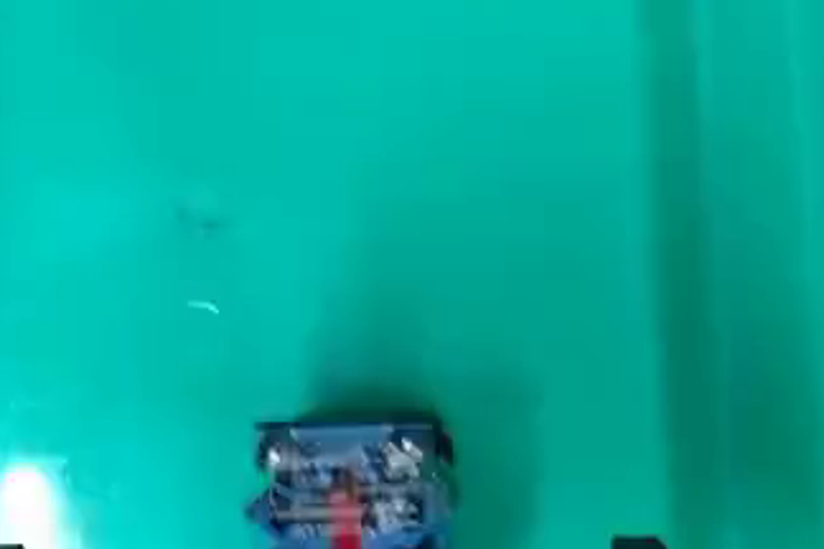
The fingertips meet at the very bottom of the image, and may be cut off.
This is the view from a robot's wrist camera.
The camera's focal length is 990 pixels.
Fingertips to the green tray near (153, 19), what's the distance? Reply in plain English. About 12.4 centimetres from the green tray.
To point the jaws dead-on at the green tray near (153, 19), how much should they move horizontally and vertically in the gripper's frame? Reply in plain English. The gripper should go 4.4 centimetres to the left and 8.8 centimetres up.
